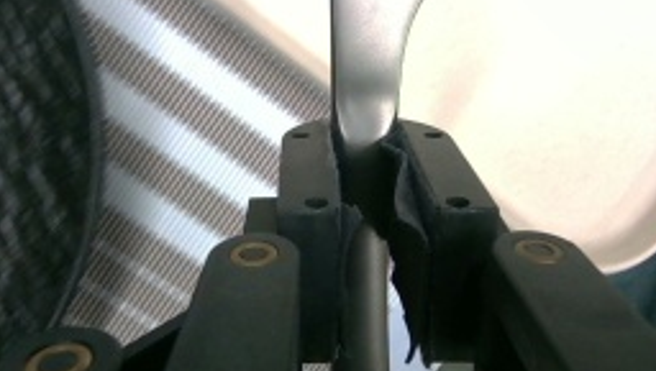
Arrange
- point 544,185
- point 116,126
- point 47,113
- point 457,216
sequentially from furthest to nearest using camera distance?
point 544,185 → point 116,126 → point 47,113 → point 457,216

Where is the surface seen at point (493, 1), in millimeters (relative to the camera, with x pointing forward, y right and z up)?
(187, 55, 62)

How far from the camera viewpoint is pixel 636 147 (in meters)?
0.202

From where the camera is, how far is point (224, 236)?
0.596 feet

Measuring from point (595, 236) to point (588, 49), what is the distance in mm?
67

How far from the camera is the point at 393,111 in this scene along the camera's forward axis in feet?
0.339

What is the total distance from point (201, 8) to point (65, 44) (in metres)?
0.044

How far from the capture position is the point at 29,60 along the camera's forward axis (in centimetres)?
15.0

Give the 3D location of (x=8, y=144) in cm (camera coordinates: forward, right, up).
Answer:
(15.4, -8.9, 1.1)

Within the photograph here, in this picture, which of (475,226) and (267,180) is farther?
(267,180)

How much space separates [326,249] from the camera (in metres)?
0.081

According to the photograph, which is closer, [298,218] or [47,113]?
[298,218]

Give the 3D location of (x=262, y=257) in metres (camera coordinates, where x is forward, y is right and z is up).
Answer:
(0.077, -0.009, -0.010)

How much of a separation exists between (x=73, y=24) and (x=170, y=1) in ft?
0.115

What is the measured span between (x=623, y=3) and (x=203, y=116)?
15.0 cm

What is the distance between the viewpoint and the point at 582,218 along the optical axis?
20.1 centimetres

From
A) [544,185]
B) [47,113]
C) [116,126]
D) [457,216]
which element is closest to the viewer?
[457,216]

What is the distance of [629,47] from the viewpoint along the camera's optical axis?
19.7 cm

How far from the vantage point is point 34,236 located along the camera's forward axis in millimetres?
155

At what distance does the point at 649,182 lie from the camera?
0.203m

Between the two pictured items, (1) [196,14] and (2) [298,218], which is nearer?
(2) [298,218]

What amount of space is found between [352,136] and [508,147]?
4.27 inches

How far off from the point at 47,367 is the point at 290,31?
0.136m
